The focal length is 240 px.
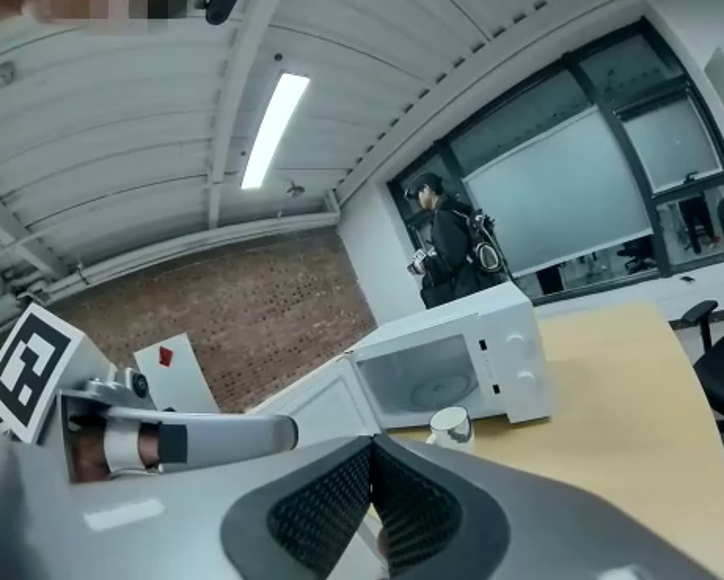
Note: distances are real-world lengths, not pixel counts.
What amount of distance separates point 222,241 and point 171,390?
1799 millimetres

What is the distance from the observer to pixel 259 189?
269.9 centimetres

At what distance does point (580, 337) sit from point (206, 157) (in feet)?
9.201

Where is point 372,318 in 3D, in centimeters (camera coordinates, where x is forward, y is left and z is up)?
(385.0, -17.8, -45.9)

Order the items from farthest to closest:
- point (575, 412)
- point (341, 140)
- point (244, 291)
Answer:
point (244, 291) → point (341, 140) → point (575, 412)

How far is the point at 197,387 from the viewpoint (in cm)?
189.3

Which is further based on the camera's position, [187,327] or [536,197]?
[187,327]

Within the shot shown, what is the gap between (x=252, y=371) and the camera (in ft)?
9.099

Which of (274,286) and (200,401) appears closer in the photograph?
(200,401)

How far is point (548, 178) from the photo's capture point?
177.9 cm

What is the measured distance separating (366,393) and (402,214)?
2.966 meters

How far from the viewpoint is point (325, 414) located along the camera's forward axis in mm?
465

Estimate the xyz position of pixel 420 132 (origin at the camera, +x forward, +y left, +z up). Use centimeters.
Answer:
(239.1, -60.8, 174.6)

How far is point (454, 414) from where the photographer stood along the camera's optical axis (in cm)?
39.0

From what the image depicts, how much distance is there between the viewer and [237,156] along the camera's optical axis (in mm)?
2038

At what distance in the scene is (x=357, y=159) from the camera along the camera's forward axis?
9.676ft

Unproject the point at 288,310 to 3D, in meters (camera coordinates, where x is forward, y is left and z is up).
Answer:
(3.208, 1.019, -0.267)

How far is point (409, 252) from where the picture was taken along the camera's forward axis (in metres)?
3.071

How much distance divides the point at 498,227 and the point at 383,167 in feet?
5.147

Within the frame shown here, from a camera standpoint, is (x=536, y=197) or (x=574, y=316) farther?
(x=536, y=197)

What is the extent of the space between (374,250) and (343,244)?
0.720 m

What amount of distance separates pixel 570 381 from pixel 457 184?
261.5 centimetres

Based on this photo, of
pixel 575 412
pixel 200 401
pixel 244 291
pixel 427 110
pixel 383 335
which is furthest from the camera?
pixel 244 291
